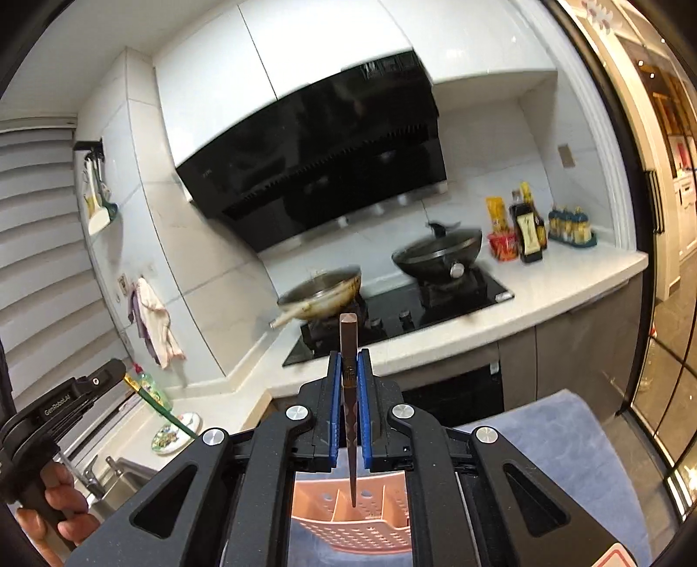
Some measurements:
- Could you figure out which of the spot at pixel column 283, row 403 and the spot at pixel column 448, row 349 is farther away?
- My answer is the spot at pixel column 283, row 403.
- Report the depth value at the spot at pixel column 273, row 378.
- Estimated at 803 millimeters.
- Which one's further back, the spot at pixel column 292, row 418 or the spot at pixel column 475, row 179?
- The spot at pixel column 475, row 179 is farther.
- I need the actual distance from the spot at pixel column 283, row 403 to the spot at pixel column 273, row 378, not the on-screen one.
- It comes to 87 millimeters.
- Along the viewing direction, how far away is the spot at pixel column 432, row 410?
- The depth is 723 millimeters.
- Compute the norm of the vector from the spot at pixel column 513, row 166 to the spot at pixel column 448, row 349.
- About 922 millimeters.
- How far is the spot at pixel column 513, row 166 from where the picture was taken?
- 959 millimeters from the camera.
